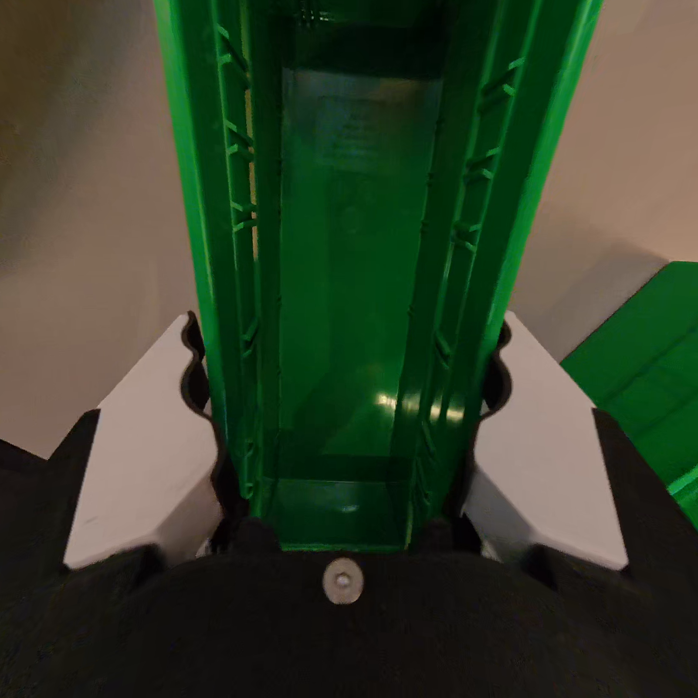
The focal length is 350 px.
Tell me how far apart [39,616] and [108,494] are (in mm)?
19

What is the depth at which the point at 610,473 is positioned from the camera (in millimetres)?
70

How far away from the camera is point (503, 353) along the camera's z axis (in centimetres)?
10.3

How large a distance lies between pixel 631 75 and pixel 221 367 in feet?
0.767

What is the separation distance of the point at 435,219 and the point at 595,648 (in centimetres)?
14.3

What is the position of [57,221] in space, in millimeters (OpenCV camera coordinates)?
(-156, -69, 185)

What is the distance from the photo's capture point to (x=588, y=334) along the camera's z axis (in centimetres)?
22.1

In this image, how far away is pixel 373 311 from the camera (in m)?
0.188

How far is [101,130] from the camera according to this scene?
0.557ft

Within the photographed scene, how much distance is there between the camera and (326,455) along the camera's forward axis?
21.9 cm

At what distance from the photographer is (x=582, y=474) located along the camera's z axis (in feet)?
0.229

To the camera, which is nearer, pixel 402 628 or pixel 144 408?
pixel 402 628

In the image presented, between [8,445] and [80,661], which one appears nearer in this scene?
[80,661]

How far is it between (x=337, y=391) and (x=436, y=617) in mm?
158

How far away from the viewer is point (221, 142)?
0.098 m

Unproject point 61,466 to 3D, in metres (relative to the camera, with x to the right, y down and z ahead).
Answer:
(-0.057, 0.023, 0.071)

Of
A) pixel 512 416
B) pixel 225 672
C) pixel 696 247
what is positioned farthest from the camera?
pixel 696 247

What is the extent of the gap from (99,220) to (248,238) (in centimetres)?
12.0

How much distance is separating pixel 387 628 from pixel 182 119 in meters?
0.107

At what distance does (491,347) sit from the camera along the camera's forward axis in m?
0.108

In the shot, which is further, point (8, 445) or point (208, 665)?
point (8, 445)

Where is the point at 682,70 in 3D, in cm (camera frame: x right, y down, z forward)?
(16.4, -13.7, 16.7)

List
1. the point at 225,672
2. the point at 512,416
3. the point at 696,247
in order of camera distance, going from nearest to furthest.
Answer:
1. the point at 225,672
2. the point at 512,416
3. the point at 696,247
